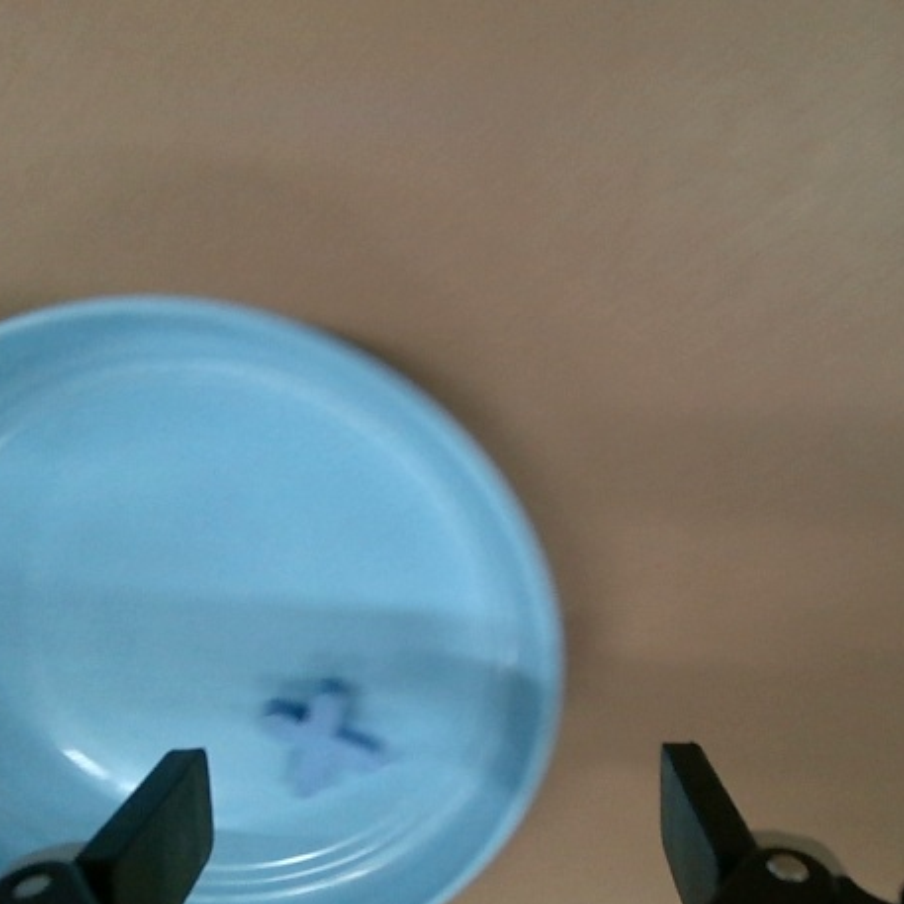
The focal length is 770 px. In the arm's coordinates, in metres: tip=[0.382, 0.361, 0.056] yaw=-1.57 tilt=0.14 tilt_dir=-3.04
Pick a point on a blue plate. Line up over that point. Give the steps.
Blue plate: pixel (157, 525)
Where the gripper would land: (445, 638)
Offset right in the image: about -0.078 m
Offset up in the image: about 0.035 m
Image right, in the arm's axes = (cos(yaw), sin(yaw)) = (cos(-1.57), sin(-1.57)) = (0.001, -1.000)
Image up, in the arm's axes = (-sin(yaw), cos(yaw)) = (1.000, 0.001)
Move = offset right * image right + offset up * image up = -0.078 * (0.001, -1.000) + 0.035 * (1.000, 0.001) = (0.035, 0.078) m
Goal = tip + move = (0.382, 0.361) + (0.035, 0.078) = (0.417, 0.439) m
Length of the move = sqrt(0.035^2 + 0.078^2) = 0.085 m
Lined up already (within 0.02 m)? 0.085 >= 0.02, so no
